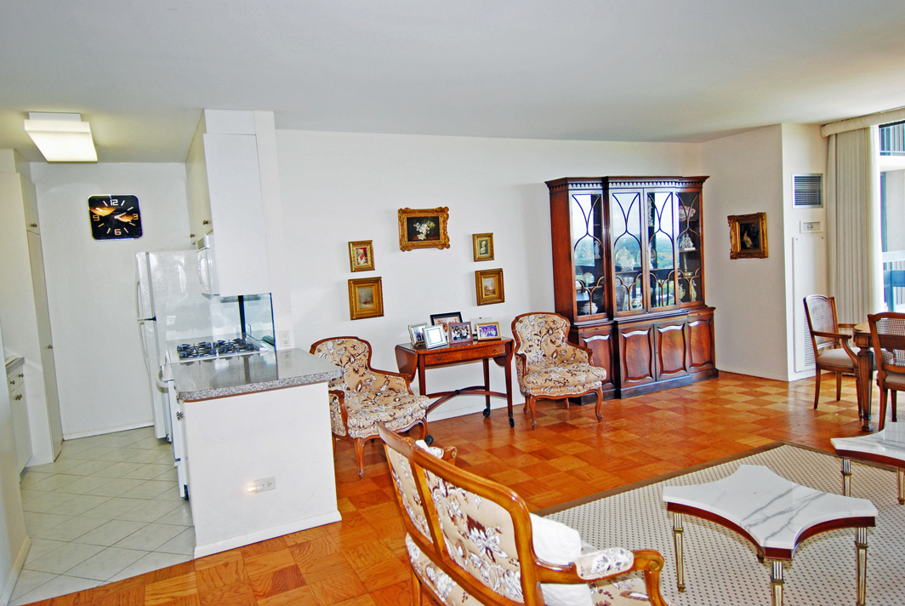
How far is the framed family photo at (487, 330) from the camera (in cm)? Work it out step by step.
Opposite edges: (476, 330), (500, 330)
Physical span ≈ 20.9 cm
Apparent span = 500 − 476 = 24 px
Focal length ≈ 550 px
Depth = focal length × physical span / apparent span = 550 × 20.9 / 24 = 479.0 cm
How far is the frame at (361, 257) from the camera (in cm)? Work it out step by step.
Opposite edges: (360, 240), (362, 271)
Physical span ≈ 26.0 cm
Apparent span = √((362 − 360)² + (271 − 240)²) = 31 px
Depth = focal length × physical span / apparent span = 550 × 26.0 / 31 = 461.3 cm
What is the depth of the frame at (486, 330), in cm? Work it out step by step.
Opposite edges: (476, 330), (500, 330)
Physical span ≈ 21.1 cm
Apparent span = 500 − 476 = 24 px
Depth = focal length × physical span / apparent span = 550 × 21.1 / 24 = 483.5 cm
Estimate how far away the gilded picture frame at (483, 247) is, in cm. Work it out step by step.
Opposite edges: (482, 233), (482, 261)
Physical span ≈ 26.4 cm
Apparent span = 261 − 233 = 28 px
Depth = focal length × physical span / apparent span = 550 × 26.4 / 28 = 518.6 cm
